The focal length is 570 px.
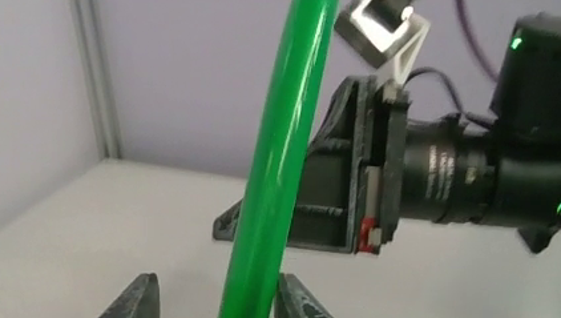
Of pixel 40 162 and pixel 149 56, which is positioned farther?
pixel 149 56

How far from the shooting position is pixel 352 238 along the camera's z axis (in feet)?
1.058

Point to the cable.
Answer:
(270,202)

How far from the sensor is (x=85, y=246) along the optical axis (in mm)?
694

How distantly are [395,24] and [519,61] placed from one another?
0.241ft

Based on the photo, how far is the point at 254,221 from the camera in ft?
0.380

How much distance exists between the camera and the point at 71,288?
61.6cm

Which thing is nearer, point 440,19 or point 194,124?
point 440,19

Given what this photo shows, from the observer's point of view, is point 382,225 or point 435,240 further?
point 435,240

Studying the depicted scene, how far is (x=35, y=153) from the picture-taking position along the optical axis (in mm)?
819

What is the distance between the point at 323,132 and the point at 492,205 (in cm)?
10.5

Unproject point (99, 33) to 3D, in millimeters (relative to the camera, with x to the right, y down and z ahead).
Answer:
(-287, -196, 900)

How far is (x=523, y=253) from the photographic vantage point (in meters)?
0.661

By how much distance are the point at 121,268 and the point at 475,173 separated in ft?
1.467

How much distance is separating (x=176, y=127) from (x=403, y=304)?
1.618 feet

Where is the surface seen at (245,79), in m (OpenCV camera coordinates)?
(-0.054, -0.114, 0.847)

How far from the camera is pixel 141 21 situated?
869 millimetres

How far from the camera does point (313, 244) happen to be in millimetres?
335
